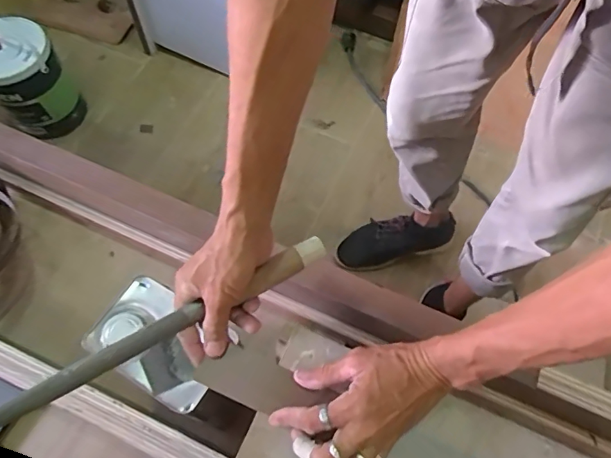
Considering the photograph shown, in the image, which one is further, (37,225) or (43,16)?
(43,16)

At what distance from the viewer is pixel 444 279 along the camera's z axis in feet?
3.473

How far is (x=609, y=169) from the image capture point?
504 mm

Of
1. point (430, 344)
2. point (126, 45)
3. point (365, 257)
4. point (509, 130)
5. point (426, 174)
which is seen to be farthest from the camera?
point (126, 45)

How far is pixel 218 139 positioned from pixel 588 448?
97.6 centimetres

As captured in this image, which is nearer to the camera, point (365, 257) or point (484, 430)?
point (484, 430)

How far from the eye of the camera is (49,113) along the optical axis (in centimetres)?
112.9

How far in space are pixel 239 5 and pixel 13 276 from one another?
0.718 metres

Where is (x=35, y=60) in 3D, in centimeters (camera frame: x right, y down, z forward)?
(-54.8, -34.4, 101.9)

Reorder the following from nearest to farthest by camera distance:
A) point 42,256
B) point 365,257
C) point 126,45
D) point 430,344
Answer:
point 430,344 → point 42,256 → point 365,257 → point 126,45

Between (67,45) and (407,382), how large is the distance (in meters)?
1.294

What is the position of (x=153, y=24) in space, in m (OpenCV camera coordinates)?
(-0.366, -0.498, 1.196)

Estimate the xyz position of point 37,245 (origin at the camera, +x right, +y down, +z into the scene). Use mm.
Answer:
(-468, 29, 877)

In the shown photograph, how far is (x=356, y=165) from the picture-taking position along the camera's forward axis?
118.1 cm

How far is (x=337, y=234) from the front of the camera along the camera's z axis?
3.596 feet

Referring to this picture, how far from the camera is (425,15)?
546mm

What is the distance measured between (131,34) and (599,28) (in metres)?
1.221

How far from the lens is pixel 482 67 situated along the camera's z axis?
1.822ft

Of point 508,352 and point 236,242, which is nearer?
point 508,352

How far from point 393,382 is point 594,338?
0.163m

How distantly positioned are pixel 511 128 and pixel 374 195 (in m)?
0.381

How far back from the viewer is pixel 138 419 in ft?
1.991

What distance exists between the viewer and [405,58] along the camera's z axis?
0.603 m
